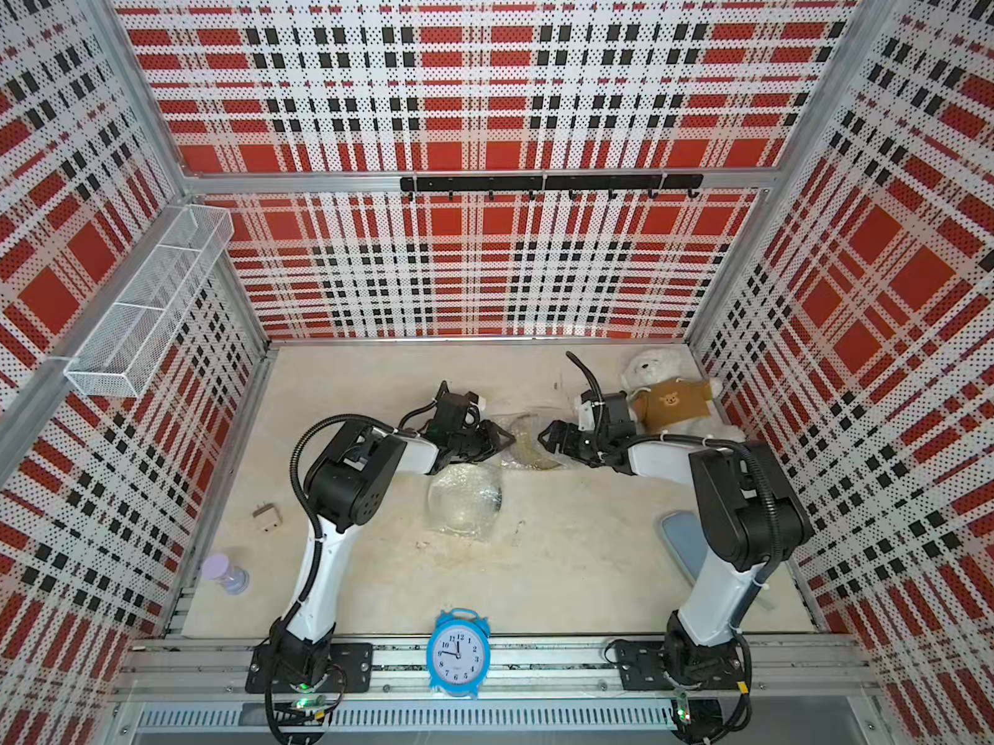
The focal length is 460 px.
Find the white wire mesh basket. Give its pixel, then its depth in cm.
(117, 358), 69.4 cm
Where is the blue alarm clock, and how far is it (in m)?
(459, 641), 0.752 m
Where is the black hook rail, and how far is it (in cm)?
(652, 184), 90.3 cm
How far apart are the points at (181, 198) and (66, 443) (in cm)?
51.5
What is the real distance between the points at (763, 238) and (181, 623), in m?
1.39
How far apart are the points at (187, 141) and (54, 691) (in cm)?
92.2
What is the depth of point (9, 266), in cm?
57.5
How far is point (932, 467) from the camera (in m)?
0.64
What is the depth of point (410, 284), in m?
1.15
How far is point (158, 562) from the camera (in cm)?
84.6
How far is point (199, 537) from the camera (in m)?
0.94
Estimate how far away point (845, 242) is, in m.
0.79
